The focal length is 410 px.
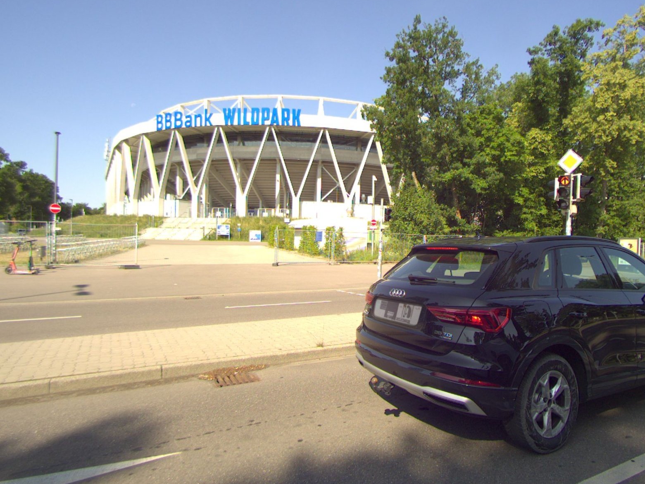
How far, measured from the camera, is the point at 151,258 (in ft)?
78.6

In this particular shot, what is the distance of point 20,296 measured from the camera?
11469mm

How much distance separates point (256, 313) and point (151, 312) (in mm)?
2308

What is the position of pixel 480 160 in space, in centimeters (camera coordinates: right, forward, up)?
(1242, 3108, 612)

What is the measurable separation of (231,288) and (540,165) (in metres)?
30.6

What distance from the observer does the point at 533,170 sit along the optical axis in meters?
36.1

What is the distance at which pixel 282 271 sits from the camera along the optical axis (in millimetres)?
19228

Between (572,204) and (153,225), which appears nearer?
(572,204)

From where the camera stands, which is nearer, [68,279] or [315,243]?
[68,279]

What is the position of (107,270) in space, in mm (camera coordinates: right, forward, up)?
(-8944, 17752, -1140)

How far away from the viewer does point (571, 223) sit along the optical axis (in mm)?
41321

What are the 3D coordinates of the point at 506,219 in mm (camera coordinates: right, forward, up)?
(17164, 36743, 2022)

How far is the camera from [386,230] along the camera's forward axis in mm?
31878

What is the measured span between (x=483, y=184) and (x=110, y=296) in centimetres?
2624

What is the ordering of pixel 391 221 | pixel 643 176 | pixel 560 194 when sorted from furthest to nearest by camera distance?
pixel 643 176
pixel 560 194
pixel 391 221

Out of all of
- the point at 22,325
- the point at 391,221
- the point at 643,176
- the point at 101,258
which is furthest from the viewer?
the point at 643,176

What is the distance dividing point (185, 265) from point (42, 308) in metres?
11.1

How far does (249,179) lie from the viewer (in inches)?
3066

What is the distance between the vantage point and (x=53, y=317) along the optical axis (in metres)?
8.36

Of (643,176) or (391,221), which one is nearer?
(391,221)

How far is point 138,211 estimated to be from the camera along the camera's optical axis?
76.6 m

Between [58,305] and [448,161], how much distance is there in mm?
27853

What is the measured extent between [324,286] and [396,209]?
1755 cm
